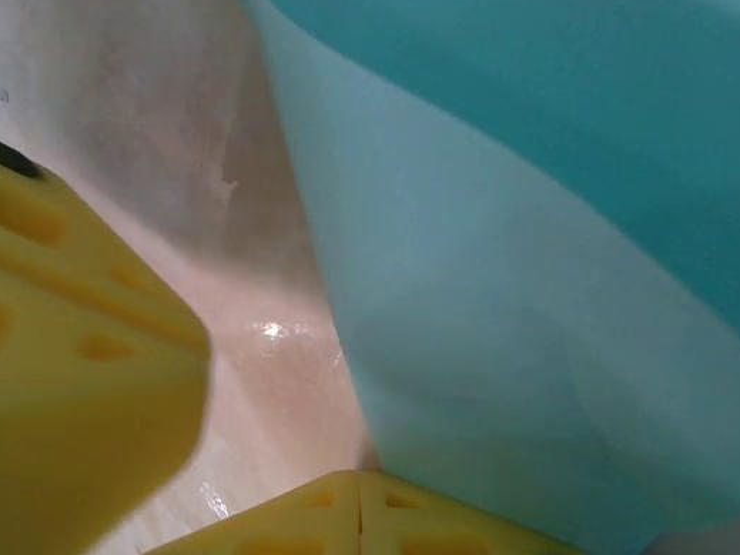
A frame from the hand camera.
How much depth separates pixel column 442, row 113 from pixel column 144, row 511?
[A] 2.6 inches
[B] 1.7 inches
[A] 2.6 inches
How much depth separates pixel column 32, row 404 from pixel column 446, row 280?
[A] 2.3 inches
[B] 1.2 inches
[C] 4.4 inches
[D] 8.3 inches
[B] 1.2 inches
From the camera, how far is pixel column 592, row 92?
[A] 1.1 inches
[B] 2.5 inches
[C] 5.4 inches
[B] 2.5 inches
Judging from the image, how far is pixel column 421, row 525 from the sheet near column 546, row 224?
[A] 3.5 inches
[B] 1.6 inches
[B] 1.6 inches
